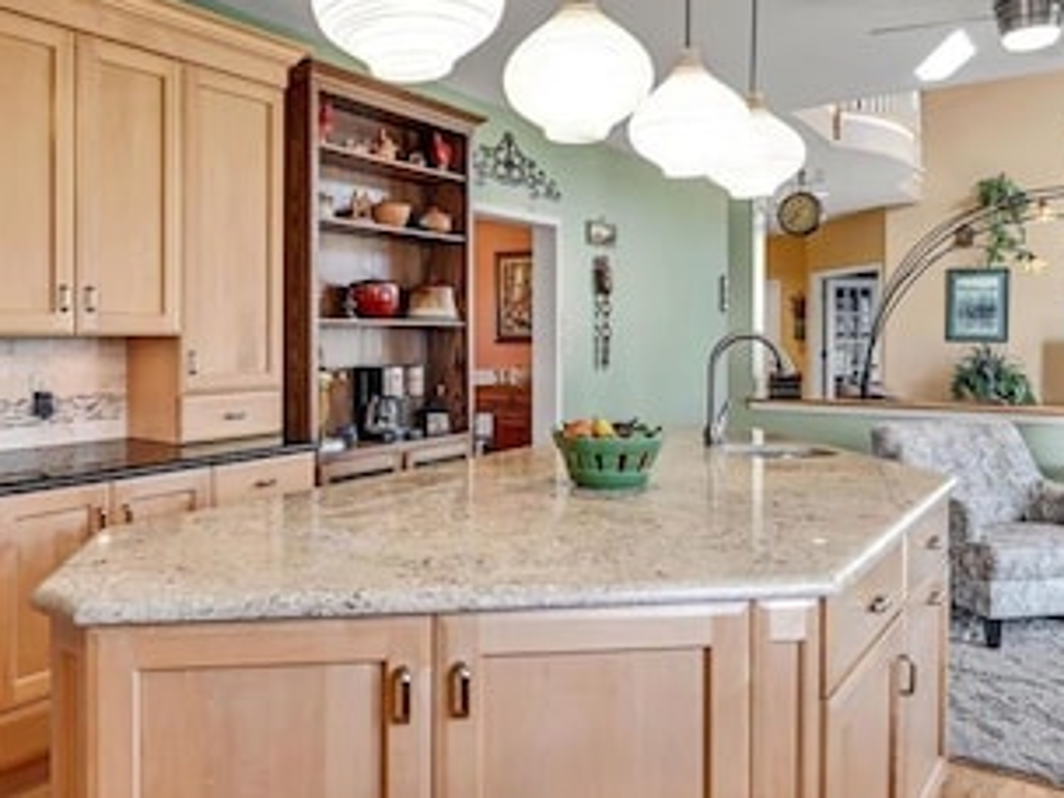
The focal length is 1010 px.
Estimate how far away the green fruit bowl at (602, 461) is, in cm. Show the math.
Edge pixels: (557, 449), (661, 446)
Real size ≈ 24.2 cm
Size in the image = sqrt((661 - 557)^2 + (449 - 446)^2) = 104 px
Depth = focal length * real size / size in the image = 1010 * 24.2 / 104 = 235.0 cm
